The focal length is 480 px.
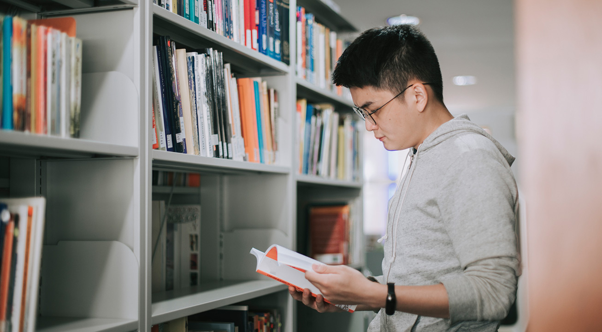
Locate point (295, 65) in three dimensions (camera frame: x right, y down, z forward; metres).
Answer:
(-0.02, -0.43, 2.07)

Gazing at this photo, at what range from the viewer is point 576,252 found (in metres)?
0.54

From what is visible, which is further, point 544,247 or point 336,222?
point 336,222

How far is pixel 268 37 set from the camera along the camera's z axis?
5.97 feet

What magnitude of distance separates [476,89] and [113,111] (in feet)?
20.3

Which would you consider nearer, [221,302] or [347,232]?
[221,302]

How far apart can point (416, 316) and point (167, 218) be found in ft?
3.29

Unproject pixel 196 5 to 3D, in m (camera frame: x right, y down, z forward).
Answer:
(-0.32, -0.49, 1.46)

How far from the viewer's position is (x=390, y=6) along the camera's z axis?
13.0ft

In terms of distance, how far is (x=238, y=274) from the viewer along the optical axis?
1.88 m

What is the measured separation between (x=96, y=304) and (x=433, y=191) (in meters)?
0.82

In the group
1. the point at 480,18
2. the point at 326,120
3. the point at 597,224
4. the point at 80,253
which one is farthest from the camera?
the point at 480,18

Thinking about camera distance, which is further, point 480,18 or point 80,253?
point 480,18

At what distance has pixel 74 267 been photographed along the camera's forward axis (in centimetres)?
113

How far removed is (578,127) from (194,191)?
158cm

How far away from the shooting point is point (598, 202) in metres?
0.53

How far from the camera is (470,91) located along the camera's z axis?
6645mm

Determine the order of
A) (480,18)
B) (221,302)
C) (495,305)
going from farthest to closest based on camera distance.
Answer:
(480,18), (221,302), (495,305)

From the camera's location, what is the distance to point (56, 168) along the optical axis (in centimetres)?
117

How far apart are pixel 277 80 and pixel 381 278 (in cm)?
93

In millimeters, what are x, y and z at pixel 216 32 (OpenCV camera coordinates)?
(-273, -433, 1558)

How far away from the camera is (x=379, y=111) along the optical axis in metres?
1.29

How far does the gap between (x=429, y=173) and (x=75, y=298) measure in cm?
88
